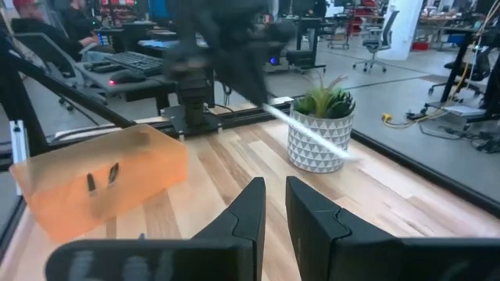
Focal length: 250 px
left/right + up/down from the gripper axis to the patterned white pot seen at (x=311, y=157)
11.2 centimeters to the right and 15.7 centimeters down
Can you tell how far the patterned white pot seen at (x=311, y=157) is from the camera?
52.1 centimeters
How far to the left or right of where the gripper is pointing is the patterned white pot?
11.2 centimeters to the right
